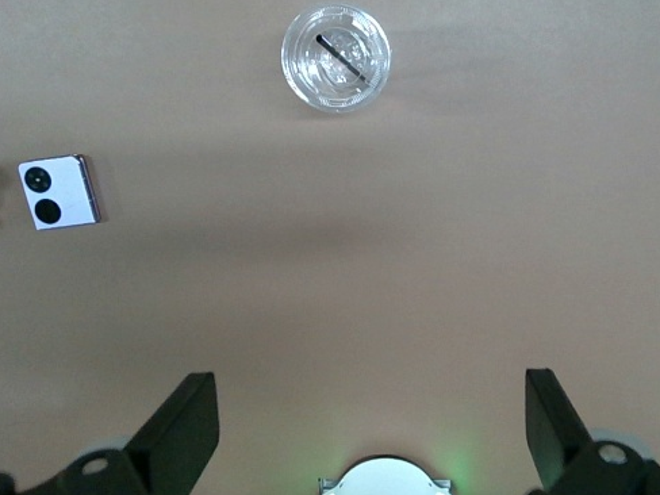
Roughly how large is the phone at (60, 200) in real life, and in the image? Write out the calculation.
Actual size ≈ 8.5 cm
Opposite edges: (50, 158), (67, 226)
Apparent size = √((67 - 50)² + (226 - 158)²) = 70 px
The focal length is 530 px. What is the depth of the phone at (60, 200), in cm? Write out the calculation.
Distance from the camera = focal length × actual size / apparent size = 530 × 8.5 / 70 = 64.4 cm
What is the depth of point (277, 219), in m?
0.651
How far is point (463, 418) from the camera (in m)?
0.715
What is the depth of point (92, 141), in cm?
62.9
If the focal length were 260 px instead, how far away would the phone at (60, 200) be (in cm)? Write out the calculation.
Distance from the camera = focal length × actual size / apparent size = 260 × 8.5 / 70 = 31.6 cm
